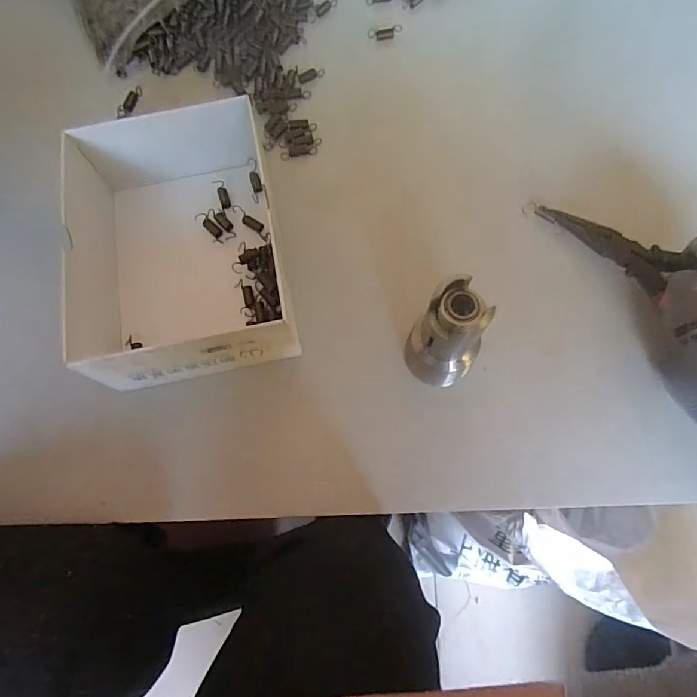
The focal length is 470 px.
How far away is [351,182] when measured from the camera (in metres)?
0.376

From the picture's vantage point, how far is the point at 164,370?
313 millimetres

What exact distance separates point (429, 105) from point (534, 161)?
10.4 cm

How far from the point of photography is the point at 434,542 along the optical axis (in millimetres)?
619

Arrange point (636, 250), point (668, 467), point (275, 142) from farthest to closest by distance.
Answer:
1. point (275, 142)
2. point (636, 250)
3. point (668, 467)

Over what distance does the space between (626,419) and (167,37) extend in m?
0.483

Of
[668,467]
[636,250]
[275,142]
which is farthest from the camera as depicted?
[275,142]

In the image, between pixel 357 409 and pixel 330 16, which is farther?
pixel 330 16

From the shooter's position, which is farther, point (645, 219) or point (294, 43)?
point (294, 43)

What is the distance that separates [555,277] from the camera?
0.344 m

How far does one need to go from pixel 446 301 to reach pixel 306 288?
0.420 feet

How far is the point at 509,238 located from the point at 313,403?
196mm

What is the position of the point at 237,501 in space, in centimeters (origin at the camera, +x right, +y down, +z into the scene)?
(-7.7, 10.6, 32.2)

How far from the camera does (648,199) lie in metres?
0.370

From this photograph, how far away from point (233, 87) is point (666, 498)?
0.456m

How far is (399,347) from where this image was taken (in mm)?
346

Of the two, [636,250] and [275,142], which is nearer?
[636,250]

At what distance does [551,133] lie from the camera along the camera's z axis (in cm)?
39.6

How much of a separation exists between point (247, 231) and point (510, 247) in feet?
0.675

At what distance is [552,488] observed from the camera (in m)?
0.310

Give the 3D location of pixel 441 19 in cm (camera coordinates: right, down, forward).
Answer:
(8.6, -30.5, 43.1)

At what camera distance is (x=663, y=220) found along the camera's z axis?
14.26 inches

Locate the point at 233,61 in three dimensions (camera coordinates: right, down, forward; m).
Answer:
(-0.103, -0.257, 0.415)
